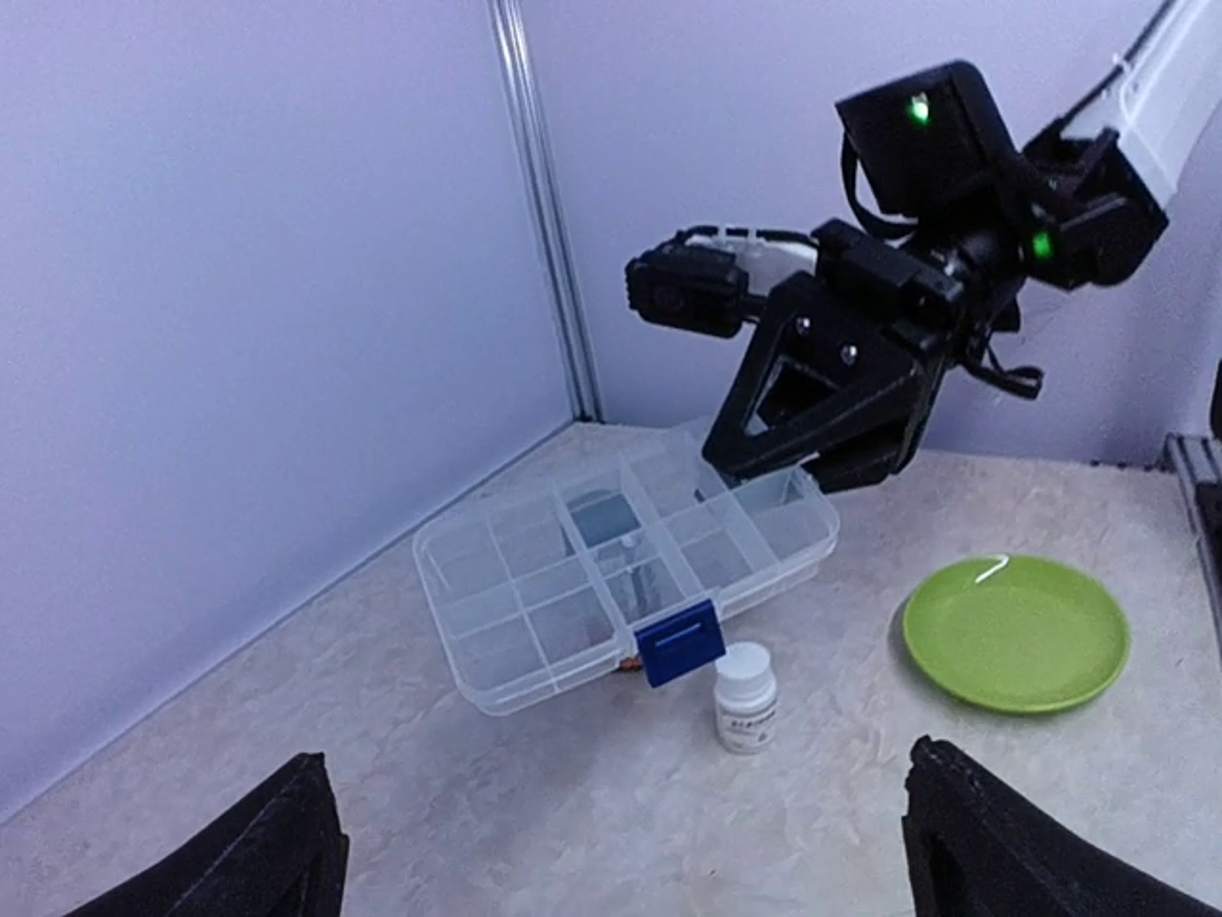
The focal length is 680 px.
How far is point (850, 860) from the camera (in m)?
0.266
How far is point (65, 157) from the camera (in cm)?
37.0
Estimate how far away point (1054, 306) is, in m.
0.563
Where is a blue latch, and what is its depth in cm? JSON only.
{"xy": [684, 640], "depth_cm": 18.7}
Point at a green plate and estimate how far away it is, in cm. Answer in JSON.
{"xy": [1020, 635], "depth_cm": 36.3}
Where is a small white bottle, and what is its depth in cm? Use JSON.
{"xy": [745, 692], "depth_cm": 32.5}
